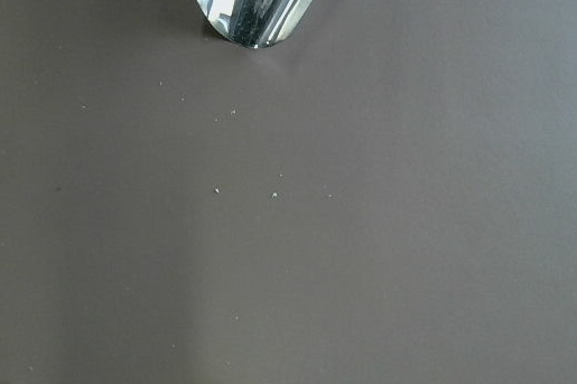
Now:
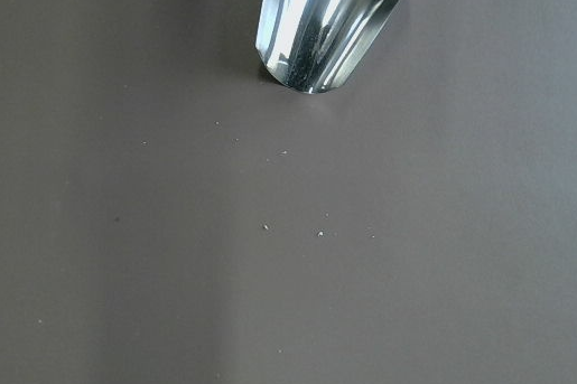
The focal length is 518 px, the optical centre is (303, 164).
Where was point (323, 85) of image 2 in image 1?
[267, 40]
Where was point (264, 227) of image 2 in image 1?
[215, 191]
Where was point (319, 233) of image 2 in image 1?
[274, 194]
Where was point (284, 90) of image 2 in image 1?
[229, 45]
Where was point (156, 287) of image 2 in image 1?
[103, 257]
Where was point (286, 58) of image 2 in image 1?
[227, 15]
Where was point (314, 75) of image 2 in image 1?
[259, 29]
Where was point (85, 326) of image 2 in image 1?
[30, 302]
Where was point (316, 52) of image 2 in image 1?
[259, 6]
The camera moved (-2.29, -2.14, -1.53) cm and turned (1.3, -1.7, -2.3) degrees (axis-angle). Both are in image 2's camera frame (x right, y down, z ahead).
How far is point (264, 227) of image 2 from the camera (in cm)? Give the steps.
Same point in image 1: (215, 191)
Lens distortion: small
With the camera's turn undone = (215, 191) rotated by (-1.3, 1.7, 2.3) degrees = (229, 199)
Disparity in x = 229 - 264 = -35 px
Pixels from centre = 229 - 303 = -74 px
Depth = (focal length · move right - pixels from centre · move ahead) / disparity = (518 · (-2.29) - (-74) · (-1.53)) / (-35) = (-1186.22 - 113.22) / (-35) = -1299.44 / (-35) = 37.1 cm
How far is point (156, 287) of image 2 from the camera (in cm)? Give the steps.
Same point in image 1: (103, 257)
Lens distortion: small
With the camera's turn undone = (103, 257) rotated by (-1.3, 1.7, 2.3) degrees = (116, 260)
Disparity in x = 116 - 156 = -40 px
Pixels from centre = 116 - 303 = -187 px
Depth = (focal length · move right - pixels from centre · move ahead) / disparity = (518 · (-2.29) - (-187) · (-1.53)) / (-40) = (-1186.22 - 286.11) / (-40) = -1472.33 / (-40) = 36.8 cm
